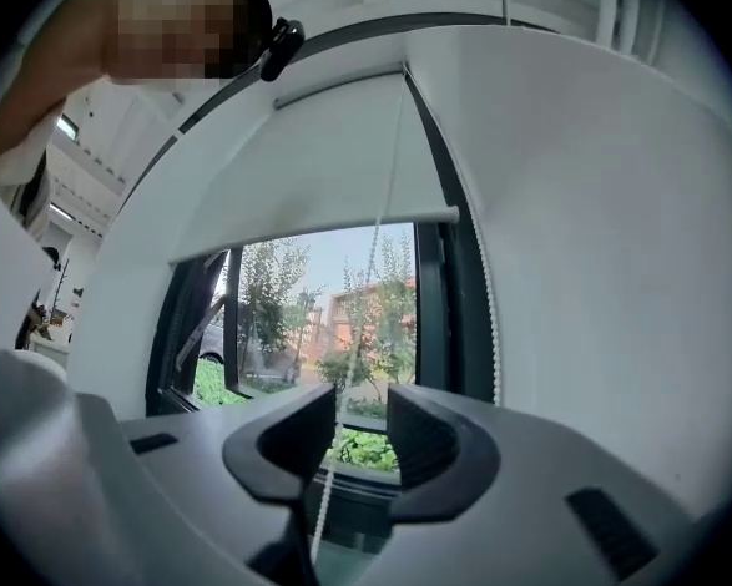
Operator: Depth of pixel 444,167 from the viewer?
Robot: Around 29.2cm.
Operator: What's the range from the camera to pixel 470,225?
Robot: The camera is 23.9cm from pixel 470,225.
Operator: Does pixel 210,348 fall at a range of less than 100cm from the camera? True or false?
Robot: false
Operator: What is the depth value of pixel 460,293?
Robot: Its depth is about 21.7cm.
Operator: Find the depth of pixel 506,312.
Robot: Maybe 16.2cm.
Operator: Give me the depth of pixel 511,405.
Robot: It's roughly 13.3cm from the lens.
Operator: camera to pixel 419,227 distance pls
Robot: I'd say 30.2cm.
